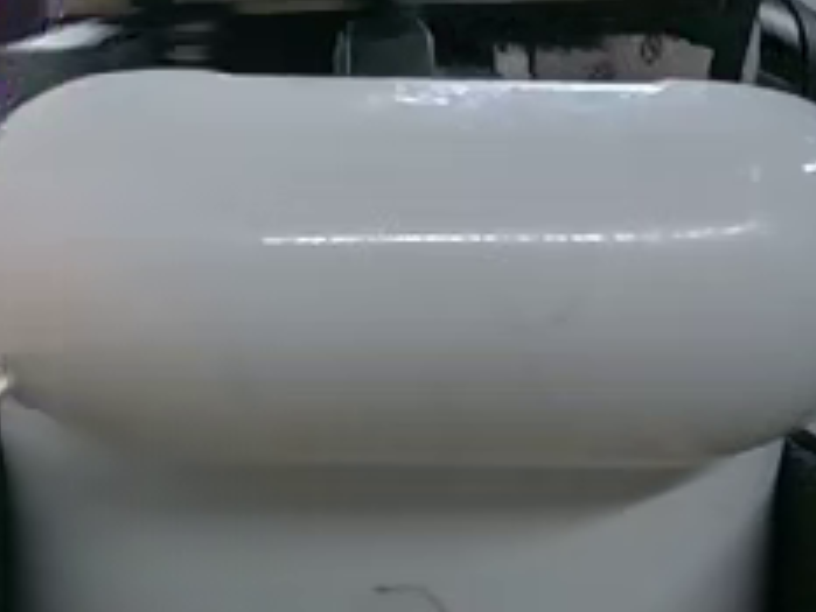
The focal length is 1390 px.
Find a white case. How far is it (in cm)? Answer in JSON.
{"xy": [411, 456], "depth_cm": 7.8}
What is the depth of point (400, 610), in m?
0.085
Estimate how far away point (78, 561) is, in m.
0.088
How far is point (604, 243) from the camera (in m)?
0.074
